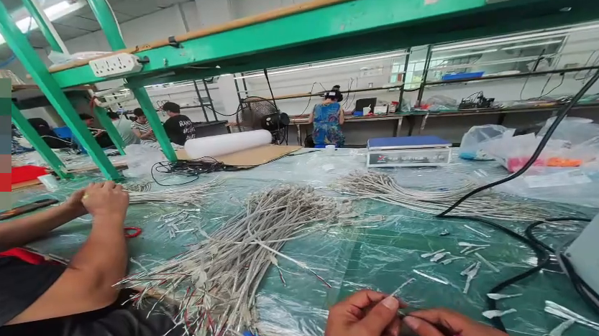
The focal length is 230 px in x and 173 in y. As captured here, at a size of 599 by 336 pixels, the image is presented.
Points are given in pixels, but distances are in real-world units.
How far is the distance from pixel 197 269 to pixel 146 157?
1073 mm

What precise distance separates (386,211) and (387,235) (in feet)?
0.393

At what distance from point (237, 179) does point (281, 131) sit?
3.242 ft

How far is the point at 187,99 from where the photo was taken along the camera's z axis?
4.253 metres

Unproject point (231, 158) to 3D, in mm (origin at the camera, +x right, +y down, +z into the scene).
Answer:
(-370, -61, 1252)

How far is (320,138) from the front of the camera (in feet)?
9.403

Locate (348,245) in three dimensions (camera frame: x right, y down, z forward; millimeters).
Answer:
(99, 204, 431)

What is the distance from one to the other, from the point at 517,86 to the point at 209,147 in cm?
334.8

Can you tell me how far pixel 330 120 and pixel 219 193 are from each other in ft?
7.328

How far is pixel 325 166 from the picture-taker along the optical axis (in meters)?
1.004

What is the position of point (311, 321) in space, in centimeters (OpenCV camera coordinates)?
(1.8, 26.7, 25.4)

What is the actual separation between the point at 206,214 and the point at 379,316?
1.749 ft

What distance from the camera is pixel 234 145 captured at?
53.52 inches

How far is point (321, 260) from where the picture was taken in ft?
1.257

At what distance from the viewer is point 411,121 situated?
3.529 meters

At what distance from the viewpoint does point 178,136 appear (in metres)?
3.453

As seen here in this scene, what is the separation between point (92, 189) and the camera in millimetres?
485

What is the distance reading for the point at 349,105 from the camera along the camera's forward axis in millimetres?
3292
